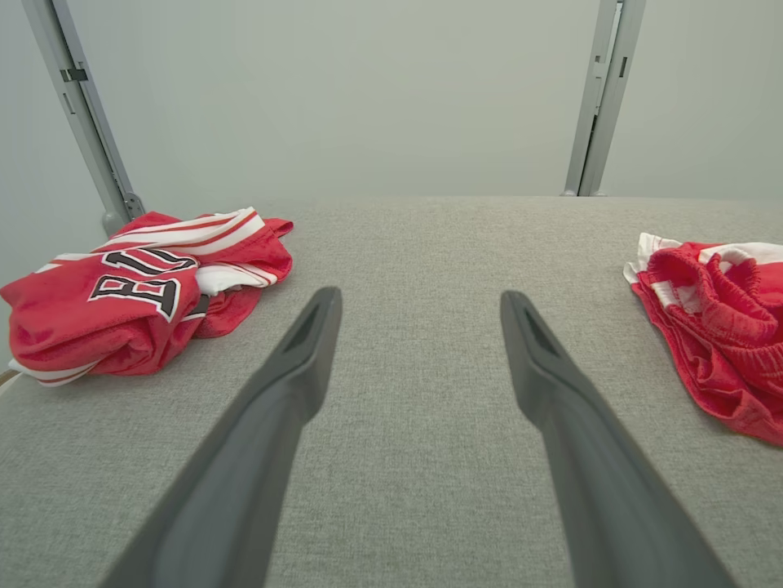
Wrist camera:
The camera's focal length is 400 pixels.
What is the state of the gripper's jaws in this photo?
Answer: Open and empty
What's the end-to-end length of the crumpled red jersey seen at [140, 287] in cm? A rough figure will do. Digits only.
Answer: 25
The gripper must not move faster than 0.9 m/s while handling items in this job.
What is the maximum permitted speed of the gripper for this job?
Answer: 0.9 m/s
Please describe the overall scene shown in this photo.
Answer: Two grey gripper fingers extend over a surface covered in grey fabric. A crumpled red garment with white stripes and black lettering lies on the left, and another red and white garment with a gathered waistband lies on the right. Pale panels with metal posts stand in the background.
